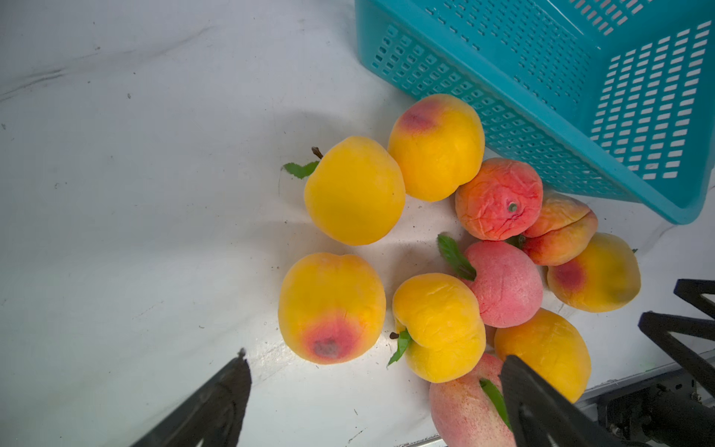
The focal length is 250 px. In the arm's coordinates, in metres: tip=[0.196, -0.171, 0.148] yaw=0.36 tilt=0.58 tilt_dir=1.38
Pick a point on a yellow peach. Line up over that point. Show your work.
Yellow peach: pixel (331, 304)
Where the gripper would land: (333, 313)
Error right in the picture ≈ -0.001 m
Error up in the picture ≈ 0.005 m
Picture right, in the arm's axes = (cos(yaw), sin(yaw)) = (cos(0.36), sin(0.36)) = (0.936, 0.352)
Picture up, in the arm's axes = (-sin(yaw), cos(yaw)) = (-0.352, 0.936)
Move = error right * picture right + error up * picture up = -0.001 * (0.936, 0.352) + 0.005 * (-0.352, 0.936) = (-0.003, 0.004) m
Goal = tip + move = (0.196, -0.171) + (-0.003, 0.004) = (0.193, -0.167) m
Distance to move = sqrt((-0.003)^2 + 0.004^2) = 0.005 m
Already lined up (within 0.02 m)? 0.005 < 0.02, so yes
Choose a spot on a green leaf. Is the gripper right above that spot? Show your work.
Green leaf: pixel (460, 264)
Where the gripper would land: (333, 313)
Error right in the picture ≈ 0.131 m
Error up in the picture ≈ 0.016 m
Picture right, in the arm's axes = (cos(yaw), sin(yaw)) = (cos(0.36), sin(0.36)) = (0.936, 0.352)
Picture up, in the arm's axes = (-sin(yaw), cos(yaw)) = (-0.352, 0.936)
Move = error right * picture right + error up * picture up = 0.131 * (0.936, 0.352) + 0.016 * (-0.352, 0.936) = (0.117, 0.061) m
Goal = tip + move = (0.196, -0.171) + (0.117, 0.061) = (0.313, -0.110) m
Distance to move = sqrt(0.117^2 + 0.061^2) = 0.132 m
Lined up (within 0.02 m)? 0.132 >= 0.02, so no
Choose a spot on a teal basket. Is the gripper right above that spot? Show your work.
Teal basket: pixel (584, 84)
Where the gripper would land: (333, 313)
Error right in the picture ≈ 0.327 m
Error up in the picture ≈ 0.215 m
Picture right, in the arm's axes = (cos(yaw), sin(yaw)) = (cos(0.36), sin(0.36)) = (0.936, 0.352)
Picture up, in the arm's axes = (-sin(yaw), cos(yaw)) = (-0.352, 0.936)
Move = error right * picture right + error up * picture up = 0.327 * (0.936, 0.352) + 0.215 * (-0.352, 0.936) = (0.230, 0.316) m
Goal = tip + move = (0.196, -0.171) + (0.230, 0.316) = (0.426, 0.145) m
Distance to move = sqrt(0.230^2 + 0.316^2) = 0.391 m
Lined up (within 0.02 m)? 0.391 >= 0.02, so no
